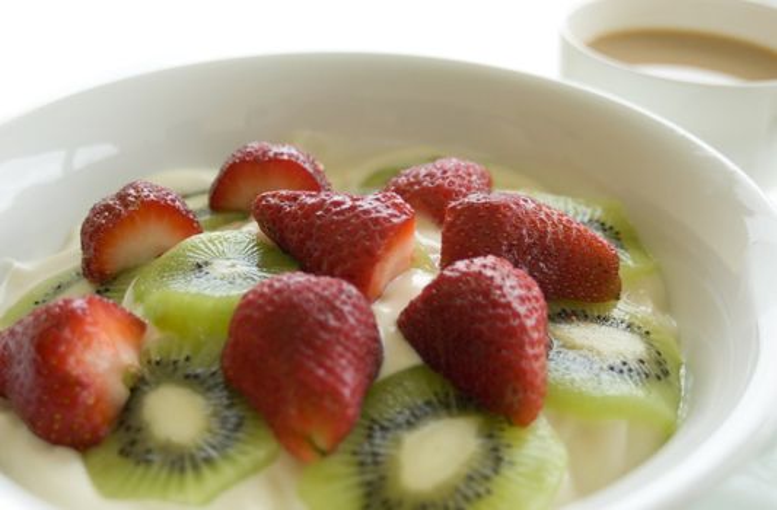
The estimated width of the strawberry @ (303, 357) is 1.2 in.
The strawberry @ (303, 357) sits 10.9 in from the camera.
distance from the strawberry @ (303, 357) to the kiwi slice @ (180, 432) is roughly 1.3 in
The camera is separated from the kiwi slice @ (180, 432) by 11.4 in.
